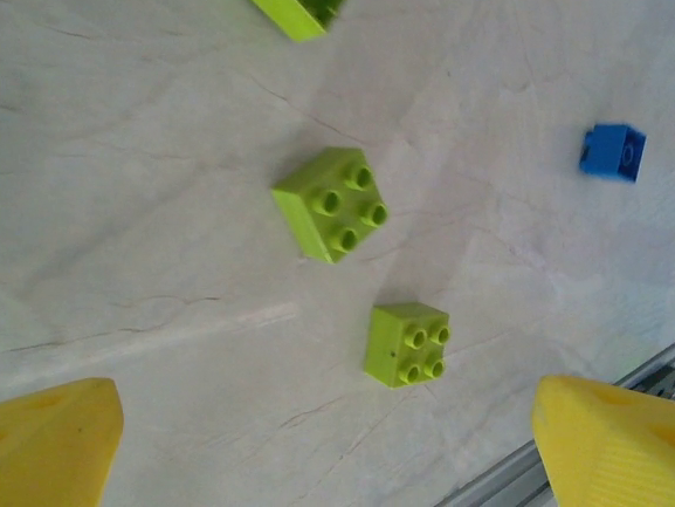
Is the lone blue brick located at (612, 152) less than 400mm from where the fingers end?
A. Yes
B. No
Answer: A. Yes
